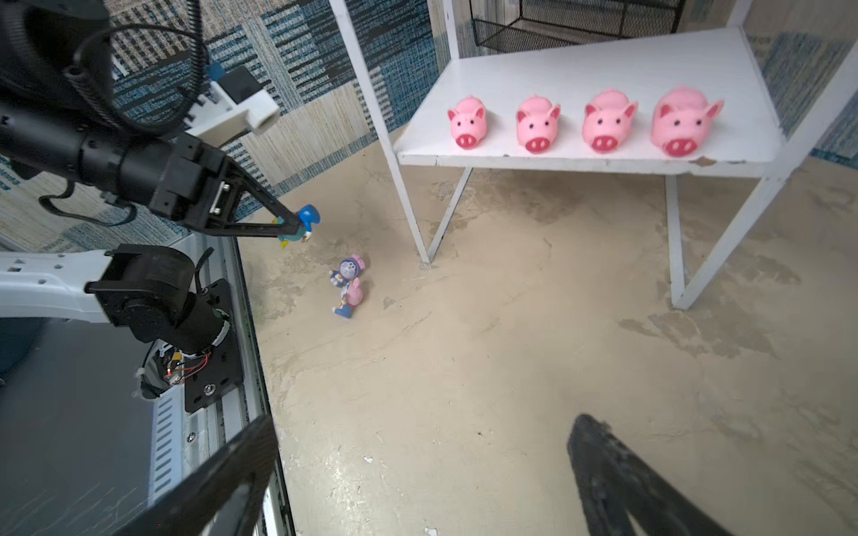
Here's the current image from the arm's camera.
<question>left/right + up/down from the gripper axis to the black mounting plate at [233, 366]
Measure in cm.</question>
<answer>24 left and 20 down</answer>
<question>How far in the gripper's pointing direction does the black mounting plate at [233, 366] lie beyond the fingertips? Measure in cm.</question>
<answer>23</answer>
